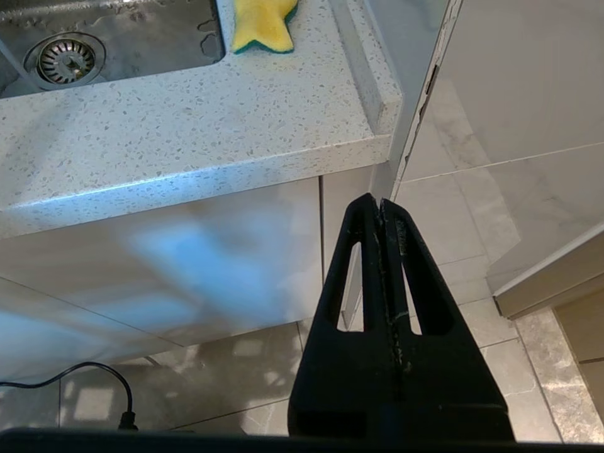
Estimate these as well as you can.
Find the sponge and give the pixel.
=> (x=263, y=25)
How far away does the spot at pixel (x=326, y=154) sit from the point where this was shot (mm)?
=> 300 mm
